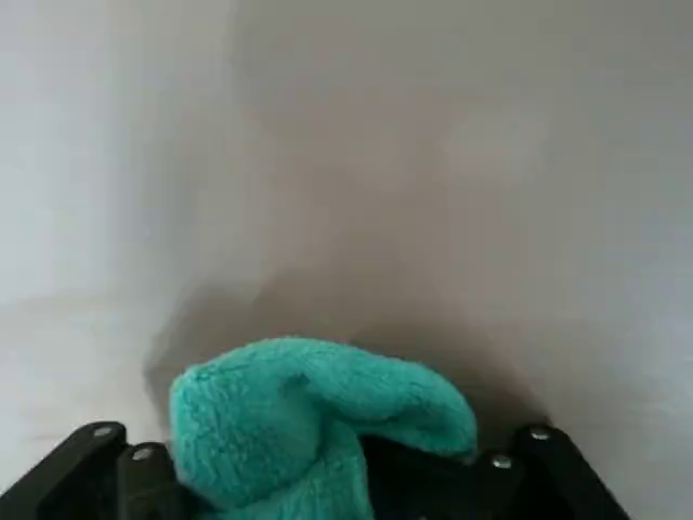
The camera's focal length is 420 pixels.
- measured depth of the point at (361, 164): 11.0 centimeters
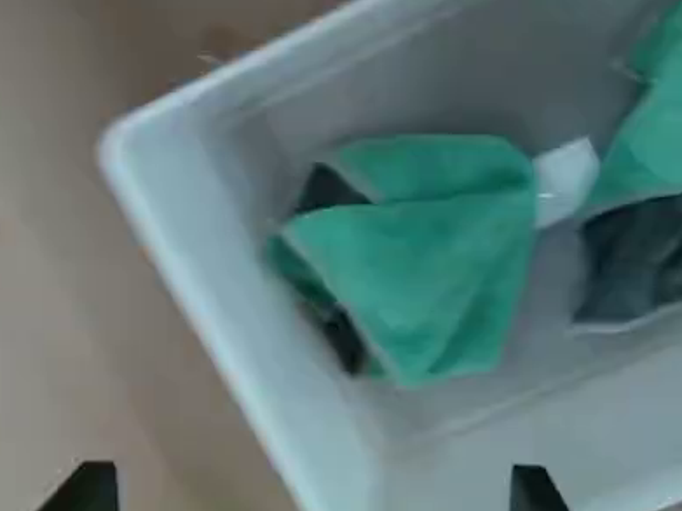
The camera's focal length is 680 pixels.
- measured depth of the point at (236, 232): 34.6 centimeters
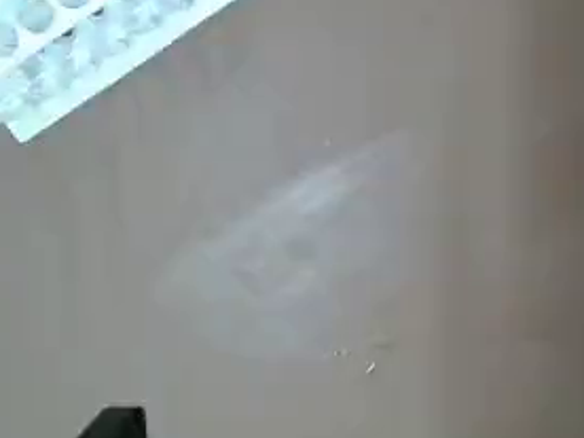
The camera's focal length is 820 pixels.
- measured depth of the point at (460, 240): 62.2 centimeters
